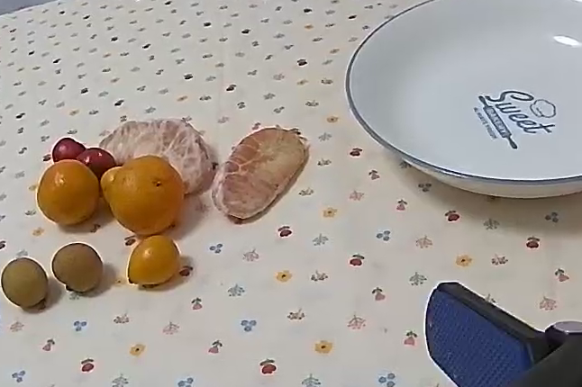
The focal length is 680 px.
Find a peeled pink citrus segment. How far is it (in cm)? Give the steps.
Location: (266, 161)
Edges: (233, 149), (282, 192)
Size in the image = √((282 - 233)² + (192 - 149)²) = 65 px
Physical size ≈ 3.7 cm
Depth = focal length × physical size / size in the image = 680 × 3.7 / 65 = 38.7 cm
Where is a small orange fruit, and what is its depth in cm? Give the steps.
Location: (70, 185)
Edges: (52, 219), (84, 165)
Size in the image = √((84 - 52)² + (219 - 165)²) = 63 px
Physical size ≈ 3.7 cm
Depth = focal length × physical size / size in the image = 680 × 3.7 / 63 = 39.9 cm
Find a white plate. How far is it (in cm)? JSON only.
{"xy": [505, 93], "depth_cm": 38.7}
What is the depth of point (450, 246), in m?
0.312
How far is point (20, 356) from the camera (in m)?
0.321
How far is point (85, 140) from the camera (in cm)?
47.5
